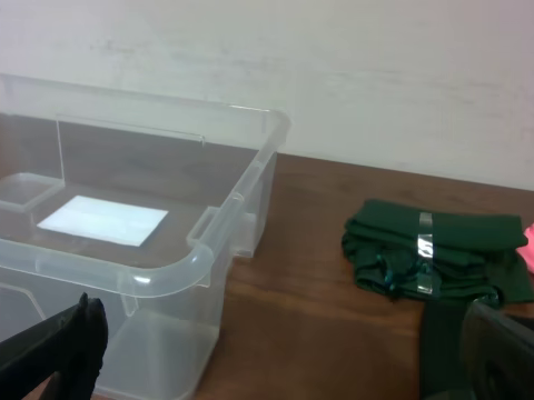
* **axial distance tip to the green garment at (475, 267):** 209 millimeters
* **left or right the green garment at (475, 267):** right
